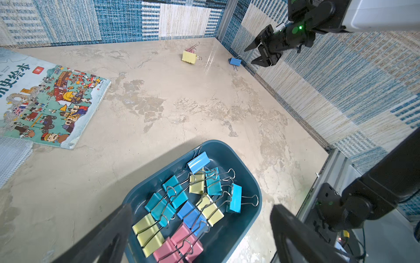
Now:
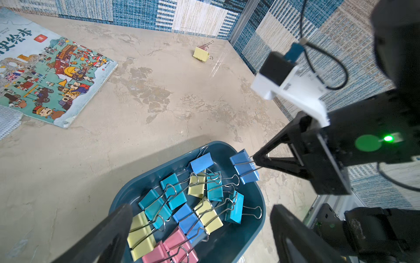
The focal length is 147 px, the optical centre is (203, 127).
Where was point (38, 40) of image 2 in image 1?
[36, 72]
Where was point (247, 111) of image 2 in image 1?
[240, 106]
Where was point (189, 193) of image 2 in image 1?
[191, 191]
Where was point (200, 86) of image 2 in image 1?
[191, 88]
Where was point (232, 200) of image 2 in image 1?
[230, 192]
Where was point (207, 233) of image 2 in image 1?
[210, 225]
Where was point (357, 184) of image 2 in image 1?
[358, 159]
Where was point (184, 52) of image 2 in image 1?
[172, 58]
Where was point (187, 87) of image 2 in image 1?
[179, 92]
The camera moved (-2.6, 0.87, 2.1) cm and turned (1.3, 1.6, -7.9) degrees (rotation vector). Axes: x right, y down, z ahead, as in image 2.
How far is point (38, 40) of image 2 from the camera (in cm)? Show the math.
Same point in image 1: (36, 72)
Lens distortion: small, but non-square pixels can throw off triangulation
Depth by eye ≈ 30.1 cm
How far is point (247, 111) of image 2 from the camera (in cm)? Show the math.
Same point in image 1: (240, 106)
Lens distortion: small
With the camera's turn undone = (240, 106) rotated by (-1.3, -1.6, 7.9) degrees = (238, 114)
Parallax in x = 238 - 247 = -9 px, too small to triangulate
Depth by eye ≈ 51.0 cm
